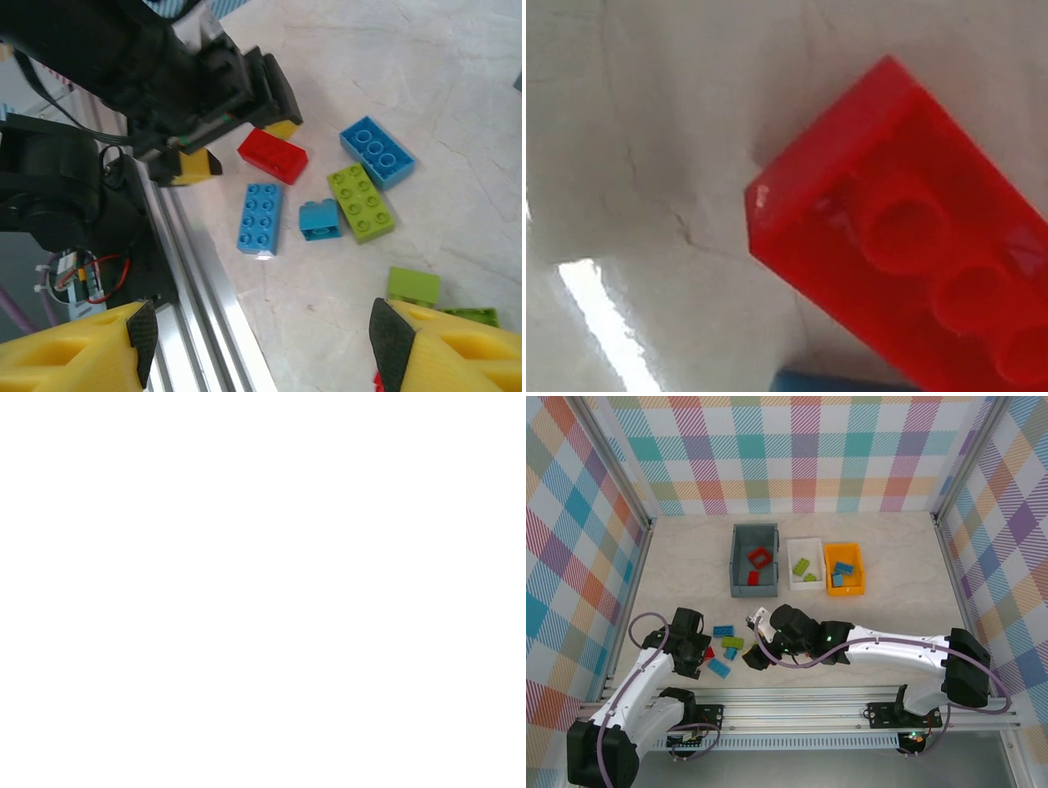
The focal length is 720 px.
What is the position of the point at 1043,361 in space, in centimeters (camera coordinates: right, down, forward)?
(4.2, 2.7, 11.4)

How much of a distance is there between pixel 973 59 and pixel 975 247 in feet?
0.103

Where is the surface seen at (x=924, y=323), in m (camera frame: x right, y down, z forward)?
(0.021, 0.019, 0.108)

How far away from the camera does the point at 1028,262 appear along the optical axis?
10.6 cm

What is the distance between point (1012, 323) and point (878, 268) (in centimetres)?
2.5

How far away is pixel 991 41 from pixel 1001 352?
0.163 feet

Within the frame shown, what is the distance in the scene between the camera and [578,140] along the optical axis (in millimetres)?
113

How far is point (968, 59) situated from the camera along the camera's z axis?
113mm

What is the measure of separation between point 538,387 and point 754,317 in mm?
38

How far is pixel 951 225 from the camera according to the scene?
0.100 meters

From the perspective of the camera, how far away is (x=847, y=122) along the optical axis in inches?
4.03

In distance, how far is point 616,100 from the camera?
4.36 inches

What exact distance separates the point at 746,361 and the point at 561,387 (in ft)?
0.102

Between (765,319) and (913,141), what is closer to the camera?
(913,141)

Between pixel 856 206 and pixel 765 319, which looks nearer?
pixel 856 206

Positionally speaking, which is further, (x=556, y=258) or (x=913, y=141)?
(x=556, y=258)

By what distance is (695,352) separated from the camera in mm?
131

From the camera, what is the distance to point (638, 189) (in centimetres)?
11.7

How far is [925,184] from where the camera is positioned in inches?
3.85

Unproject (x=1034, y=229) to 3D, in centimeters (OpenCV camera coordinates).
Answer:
(3.6, 0.5, 10.2)
